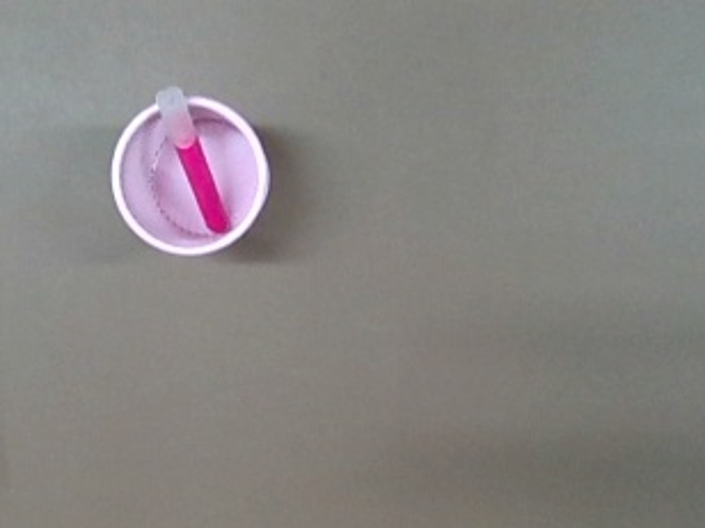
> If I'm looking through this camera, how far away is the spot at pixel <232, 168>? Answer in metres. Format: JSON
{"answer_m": 0.602}
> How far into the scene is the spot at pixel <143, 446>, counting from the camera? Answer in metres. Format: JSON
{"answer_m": 0.622}
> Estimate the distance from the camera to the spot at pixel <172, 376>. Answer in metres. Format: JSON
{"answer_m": 0.620}
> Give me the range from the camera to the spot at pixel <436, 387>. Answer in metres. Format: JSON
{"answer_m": 0.629}
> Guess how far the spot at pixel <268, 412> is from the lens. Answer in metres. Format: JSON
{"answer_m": 0.625}
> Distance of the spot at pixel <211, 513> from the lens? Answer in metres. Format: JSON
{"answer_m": 0.628}
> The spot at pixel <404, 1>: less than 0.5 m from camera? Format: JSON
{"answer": false}
